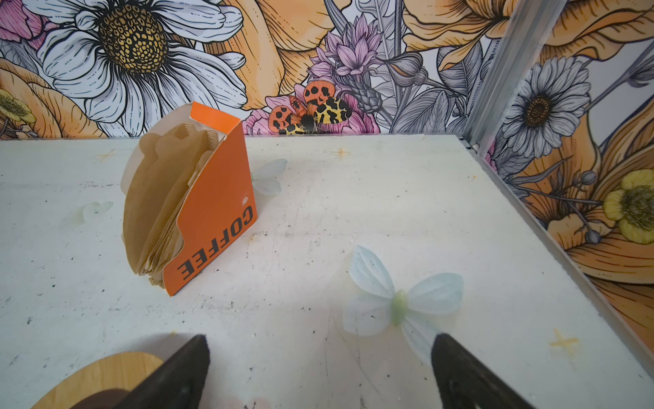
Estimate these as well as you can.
Q1. Estimate how far from the lens the orange holder at (219,212) is.
A1. about 0.200 m

Q2. depth of the spot at (301,132)
A2. about 0.447 m

Q3. Identify whichever of the spot at (569,107) and the spot at (443,138) lies farther from the camera.
A3. the spot at (443,138)

Q4. Tell me the distance from the viewpoint to the spot at (210,231).
A4. about 0.202 m

